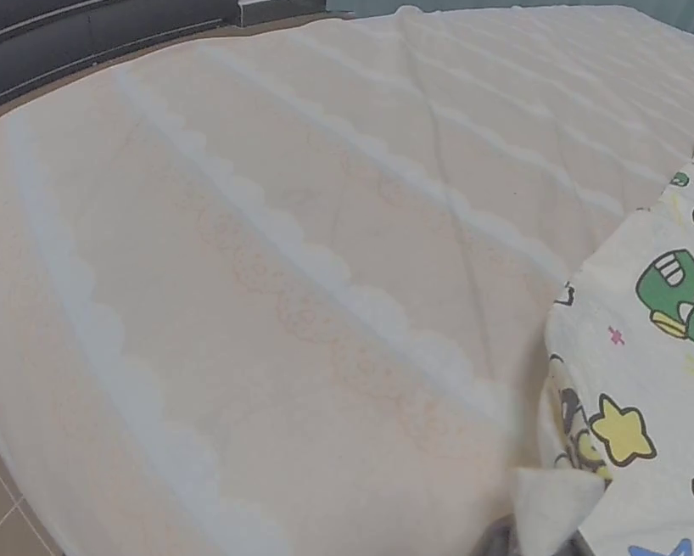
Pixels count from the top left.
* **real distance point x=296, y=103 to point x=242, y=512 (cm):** 23
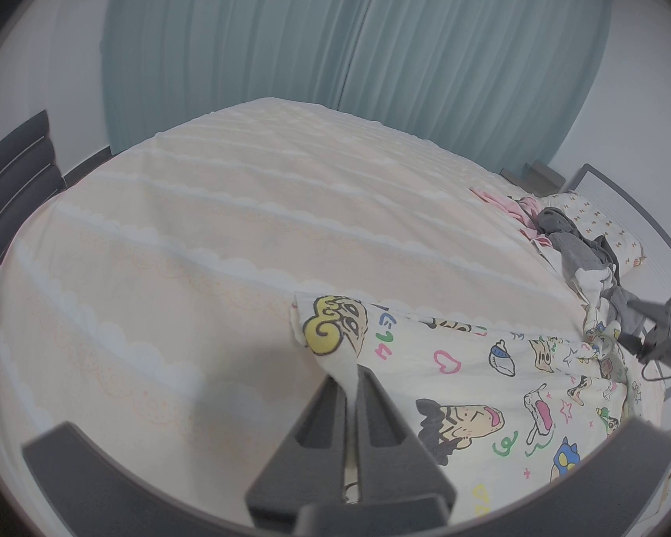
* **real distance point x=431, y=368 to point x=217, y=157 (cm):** 33
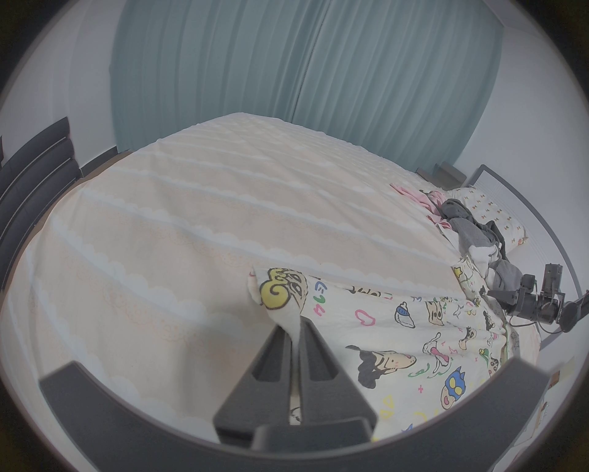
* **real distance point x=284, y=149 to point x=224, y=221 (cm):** 32
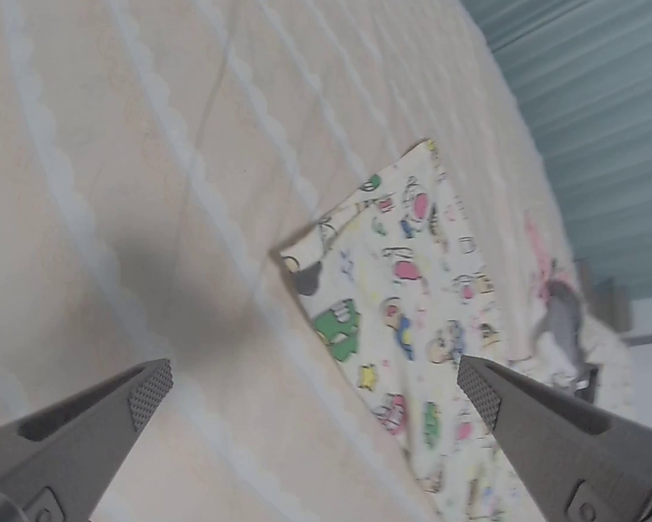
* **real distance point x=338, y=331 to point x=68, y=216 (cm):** 18
